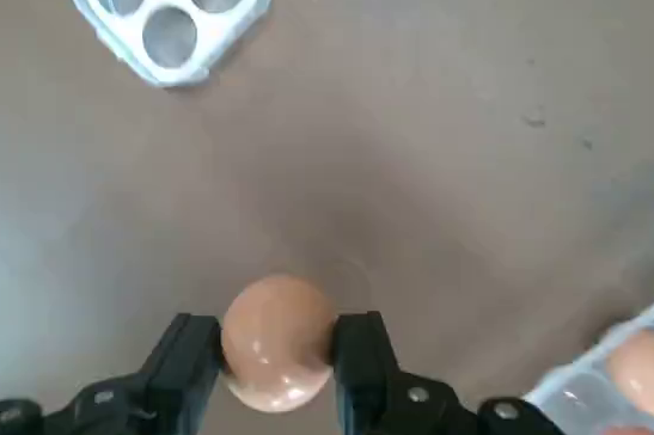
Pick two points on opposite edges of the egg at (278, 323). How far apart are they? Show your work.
Real span ~ 3.8 cm
Opposite edges: (270, 411), (283, 275)
Apparent span = sqrt((283 - 270)**2 + (411 - 275)**2) = 137 px
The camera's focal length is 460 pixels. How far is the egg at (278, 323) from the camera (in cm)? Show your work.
Distance = focal length * real span / apparent span = 460 * 3.8 / 137 = 12.8 cm
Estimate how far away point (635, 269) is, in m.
0.294
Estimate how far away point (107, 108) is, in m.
0.338
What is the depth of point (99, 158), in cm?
34.6
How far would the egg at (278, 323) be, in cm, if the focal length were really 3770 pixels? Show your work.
Distance = focal length * real span / apparent span = 3770 * 3.8 / 137 = 104.6 cm
